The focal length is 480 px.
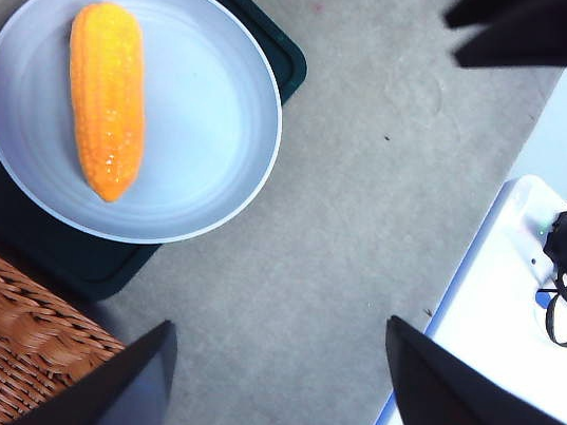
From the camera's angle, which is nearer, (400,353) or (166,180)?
(400,353)

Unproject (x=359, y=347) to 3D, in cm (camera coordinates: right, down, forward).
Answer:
(6.3, 11.2, 39.8)

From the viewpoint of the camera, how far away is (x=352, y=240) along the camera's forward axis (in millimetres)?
412

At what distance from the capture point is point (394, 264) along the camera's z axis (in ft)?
1.388

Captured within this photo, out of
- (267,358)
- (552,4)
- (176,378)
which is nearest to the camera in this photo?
(552,4)

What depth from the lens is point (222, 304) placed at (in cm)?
36.3

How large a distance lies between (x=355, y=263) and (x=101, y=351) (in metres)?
0.216

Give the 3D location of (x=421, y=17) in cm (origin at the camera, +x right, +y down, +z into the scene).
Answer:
(13.8, -19.6, 48.4)

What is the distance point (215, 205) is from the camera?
0.361m

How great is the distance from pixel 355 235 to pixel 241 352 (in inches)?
5.42

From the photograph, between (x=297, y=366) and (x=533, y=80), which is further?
(x=533, y=80)

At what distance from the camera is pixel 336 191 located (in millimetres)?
415

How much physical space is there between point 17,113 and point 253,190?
0.557 ft

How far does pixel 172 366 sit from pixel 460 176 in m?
0.408

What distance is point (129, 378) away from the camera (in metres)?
0.091

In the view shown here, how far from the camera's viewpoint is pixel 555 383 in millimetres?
457

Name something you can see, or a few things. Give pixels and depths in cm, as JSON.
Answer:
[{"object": "plate", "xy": [210, 101], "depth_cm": 38.4}]

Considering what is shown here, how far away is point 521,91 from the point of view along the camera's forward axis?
1.688ft
